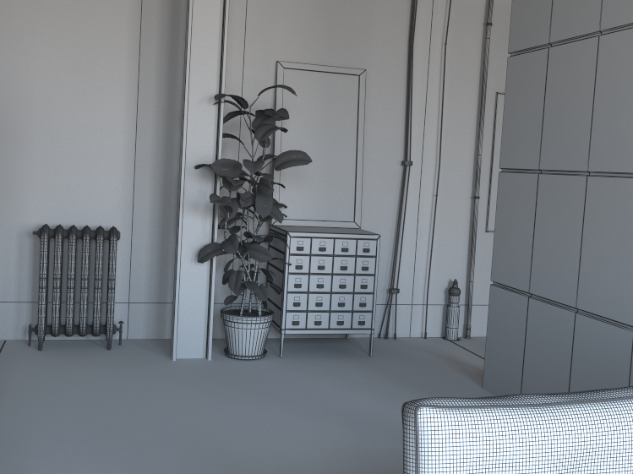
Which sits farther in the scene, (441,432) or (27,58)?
(27,58)

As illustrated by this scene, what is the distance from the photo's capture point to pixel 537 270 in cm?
491

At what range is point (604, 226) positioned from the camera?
428 cm

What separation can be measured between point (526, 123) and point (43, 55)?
3.76 meters

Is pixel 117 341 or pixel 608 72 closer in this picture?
pixel 608 72

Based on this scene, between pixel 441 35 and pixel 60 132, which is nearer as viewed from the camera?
pixel 60 132

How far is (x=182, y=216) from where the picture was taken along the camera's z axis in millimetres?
5743

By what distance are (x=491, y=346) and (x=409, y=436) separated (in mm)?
3498

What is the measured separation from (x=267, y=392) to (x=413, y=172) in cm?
274

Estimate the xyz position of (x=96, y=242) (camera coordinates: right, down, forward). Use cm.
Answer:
(-173, 4, 589)

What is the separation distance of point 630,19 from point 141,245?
13.4 feet

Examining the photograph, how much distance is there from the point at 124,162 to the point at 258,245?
1446 millimetres

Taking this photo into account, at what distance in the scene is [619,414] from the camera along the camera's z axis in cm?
224

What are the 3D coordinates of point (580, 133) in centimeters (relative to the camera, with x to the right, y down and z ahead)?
(159, -63, 452)

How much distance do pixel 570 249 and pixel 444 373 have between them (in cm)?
172

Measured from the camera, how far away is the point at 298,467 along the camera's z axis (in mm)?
3895

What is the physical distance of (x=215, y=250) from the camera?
5.70 meters

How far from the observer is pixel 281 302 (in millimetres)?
6057

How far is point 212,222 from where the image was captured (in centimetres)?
581

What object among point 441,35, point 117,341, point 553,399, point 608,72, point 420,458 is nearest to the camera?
point 420,458

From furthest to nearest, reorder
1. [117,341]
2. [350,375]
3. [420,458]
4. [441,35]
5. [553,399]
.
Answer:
[441,35] > [117,341] > [350,375] > [553,399] > [420,458]

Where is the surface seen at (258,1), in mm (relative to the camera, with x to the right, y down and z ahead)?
(-499, -2018, 6364)

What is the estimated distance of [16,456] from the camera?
12.5ft
